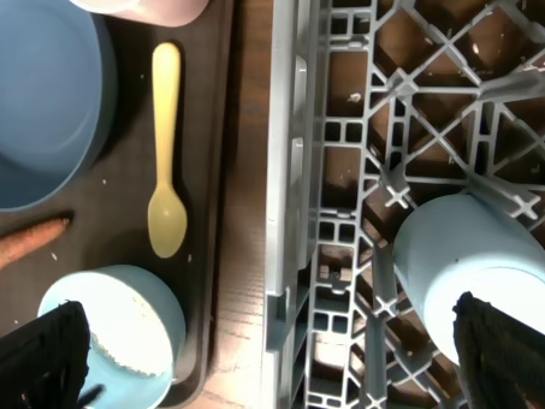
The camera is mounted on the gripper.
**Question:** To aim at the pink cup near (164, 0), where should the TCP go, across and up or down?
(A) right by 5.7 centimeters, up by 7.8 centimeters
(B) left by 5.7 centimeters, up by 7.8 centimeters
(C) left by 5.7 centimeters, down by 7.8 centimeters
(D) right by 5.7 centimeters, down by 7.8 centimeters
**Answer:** B

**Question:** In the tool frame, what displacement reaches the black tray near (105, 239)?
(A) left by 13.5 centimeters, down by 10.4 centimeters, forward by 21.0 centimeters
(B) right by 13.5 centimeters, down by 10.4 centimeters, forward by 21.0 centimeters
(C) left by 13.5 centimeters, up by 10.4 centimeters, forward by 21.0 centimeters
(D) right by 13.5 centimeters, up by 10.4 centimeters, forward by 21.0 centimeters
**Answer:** A

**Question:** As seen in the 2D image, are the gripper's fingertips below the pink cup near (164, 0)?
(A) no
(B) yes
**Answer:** B

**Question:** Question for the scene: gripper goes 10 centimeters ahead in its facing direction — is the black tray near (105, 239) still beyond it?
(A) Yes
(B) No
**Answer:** A

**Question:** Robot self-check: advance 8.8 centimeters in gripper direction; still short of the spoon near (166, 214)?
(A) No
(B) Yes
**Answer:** B

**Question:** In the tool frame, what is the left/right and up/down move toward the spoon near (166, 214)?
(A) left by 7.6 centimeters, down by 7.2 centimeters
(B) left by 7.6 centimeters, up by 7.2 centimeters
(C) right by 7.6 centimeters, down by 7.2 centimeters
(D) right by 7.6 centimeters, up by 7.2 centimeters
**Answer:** A

